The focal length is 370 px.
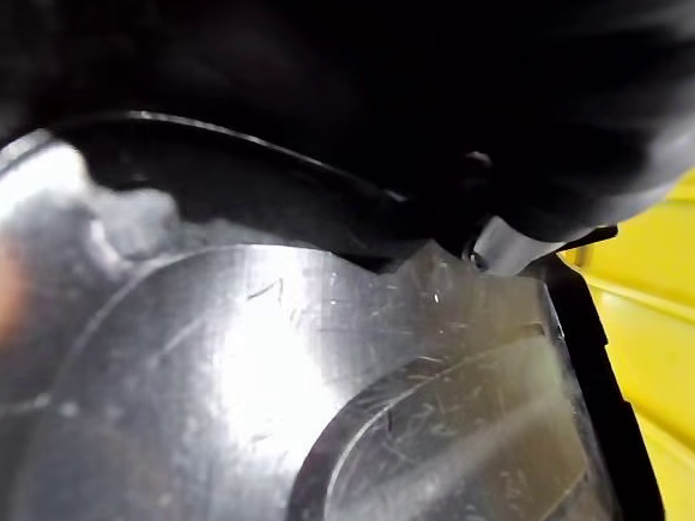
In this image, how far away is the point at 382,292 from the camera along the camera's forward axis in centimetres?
10.2

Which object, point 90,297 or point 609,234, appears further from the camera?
point 609,234

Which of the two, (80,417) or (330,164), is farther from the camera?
(330,164)

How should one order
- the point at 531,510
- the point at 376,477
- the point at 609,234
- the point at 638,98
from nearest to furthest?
the point at 638,98 → the point at 376,477 → the point at 531,510 → the point at 609,234

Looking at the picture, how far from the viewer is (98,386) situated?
6.6 cm

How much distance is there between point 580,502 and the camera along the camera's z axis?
134 millimetres

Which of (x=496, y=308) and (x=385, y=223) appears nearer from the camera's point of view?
(x=385, y=223)

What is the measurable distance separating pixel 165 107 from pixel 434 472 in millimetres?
107

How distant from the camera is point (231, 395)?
7.6 centimetres

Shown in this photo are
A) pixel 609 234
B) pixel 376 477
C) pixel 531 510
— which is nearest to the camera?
pixel 376 477

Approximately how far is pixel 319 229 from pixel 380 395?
0.150 ft

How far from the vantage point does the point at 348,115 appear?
88 mm

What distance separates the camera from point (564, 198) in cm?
8.5

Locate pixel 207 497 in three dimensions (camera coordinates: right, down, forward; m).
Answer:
(-0.026, 0.045, 0.070)

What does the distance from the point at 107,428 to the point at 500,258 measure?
0.103 metres

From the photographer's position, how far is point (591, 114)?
0.069 m

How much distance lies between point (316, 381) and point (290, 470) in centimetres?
1.9

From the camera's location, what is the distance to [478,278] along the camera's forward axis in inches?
4.98

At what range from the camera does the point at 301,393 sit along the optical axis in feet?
0.273

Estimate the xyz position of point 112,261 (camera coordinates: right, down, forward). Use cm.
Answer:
(-4.3, 0.0, 7.0)

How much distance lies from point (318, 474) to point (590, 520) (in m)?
0.126

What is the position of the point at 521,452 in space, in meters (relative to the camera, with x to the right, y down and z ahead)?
(0.059, 0.065, 0.120)

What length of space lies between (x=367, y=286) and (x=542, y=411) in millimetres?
90
